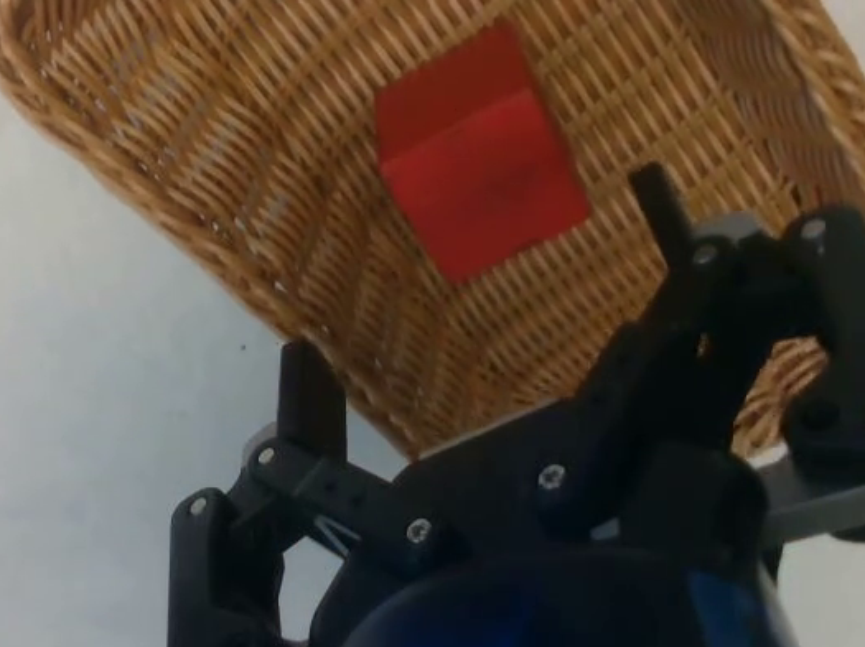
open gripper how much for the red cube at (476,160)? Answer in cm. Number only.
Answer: 4.9
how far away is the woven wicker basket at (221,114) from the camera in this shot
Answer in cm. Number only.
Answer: 32.9
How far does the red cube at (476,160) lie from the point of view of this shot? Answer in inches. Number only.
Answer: 11.4
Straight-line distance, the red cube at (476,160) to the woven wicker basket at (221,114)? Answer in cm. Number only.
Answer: 9.1
